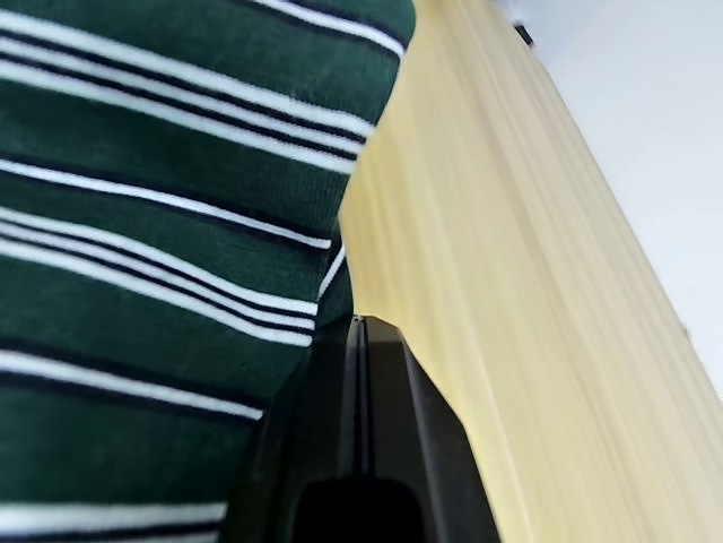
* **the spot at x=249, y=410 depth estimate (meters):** 0.074
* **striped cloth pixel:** x=147, y=226
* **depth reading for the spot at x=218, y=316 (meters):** 0.077
